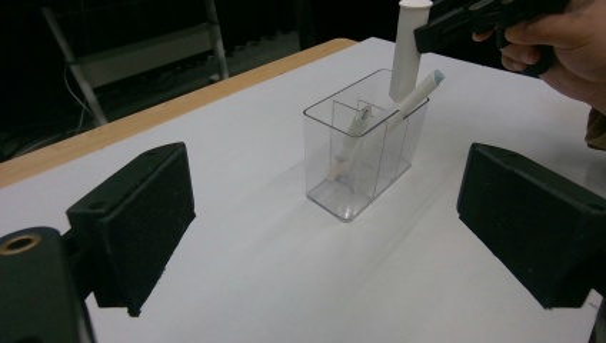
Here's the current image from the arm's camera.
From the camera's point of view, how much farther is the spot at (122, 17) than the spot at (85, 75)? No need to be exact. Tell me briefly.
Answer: Something like 27cm.
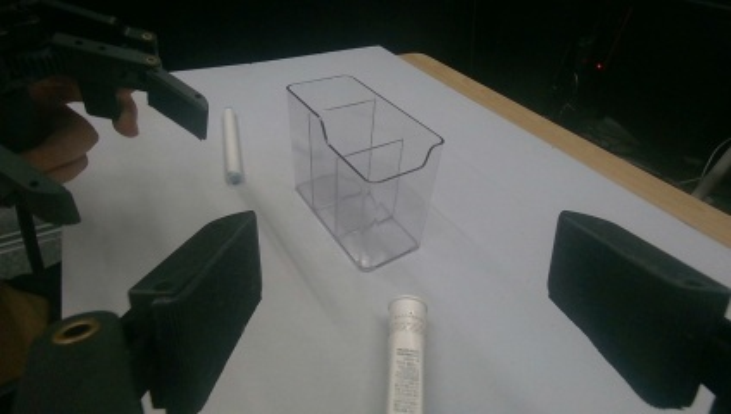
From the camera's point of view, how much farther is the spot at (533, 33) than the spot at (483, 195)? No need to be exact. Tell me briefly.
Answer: Something like 121cm.
